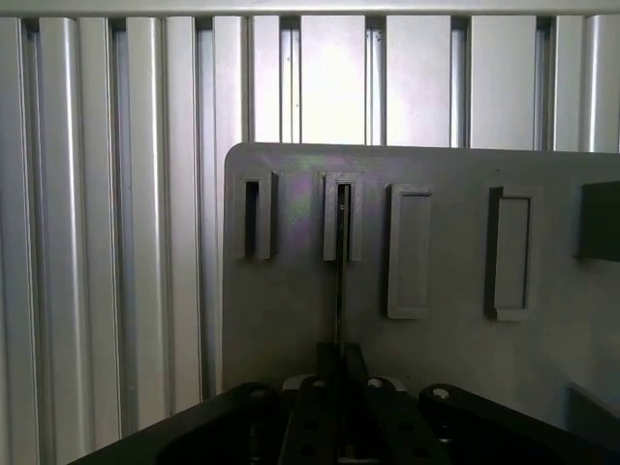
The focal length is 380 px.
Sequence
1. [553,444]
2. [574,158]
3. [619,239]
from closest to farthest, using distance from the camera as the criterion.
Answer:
[553,444]
[619,239]
[574,158]

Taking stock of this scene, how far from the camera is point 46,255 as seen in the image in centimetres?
18.1

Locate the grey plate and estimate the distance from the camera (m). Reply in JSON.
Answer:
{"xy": [291, 320], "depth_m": 0.174}

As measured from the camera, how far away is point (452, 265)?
0.172 m

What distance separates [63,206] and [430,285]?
175 mm

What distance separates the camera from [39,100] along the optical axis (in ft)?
0.587

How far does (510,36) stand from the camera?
17.5 cm

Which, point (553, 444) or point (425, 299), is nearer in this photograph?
point (553, 444)

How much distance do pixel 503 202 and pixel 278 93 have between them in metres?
0.112

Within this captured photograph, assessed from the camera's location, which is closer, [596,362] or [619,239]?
[619,239]

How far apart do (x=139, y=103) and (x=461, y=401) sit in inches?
6.93

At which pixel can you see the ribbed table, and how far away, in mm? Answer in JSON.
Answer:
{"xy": [116, 241], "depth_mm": 181}

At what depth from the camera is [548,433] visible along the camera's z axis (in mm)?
82

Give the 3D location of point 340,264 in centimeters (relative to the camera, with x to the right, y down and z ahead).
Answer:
(1.4, 1.2, 16.9)

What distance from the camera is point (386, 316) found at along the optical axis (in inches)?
6.84

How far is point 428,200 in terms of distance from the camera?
16.4 cm

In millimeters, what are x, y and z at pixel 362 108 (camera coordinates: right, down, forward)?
(25, -60, 177)

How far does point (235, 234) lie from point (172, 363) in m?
0.077

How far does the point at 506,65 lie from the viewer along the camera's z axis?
0.176 m
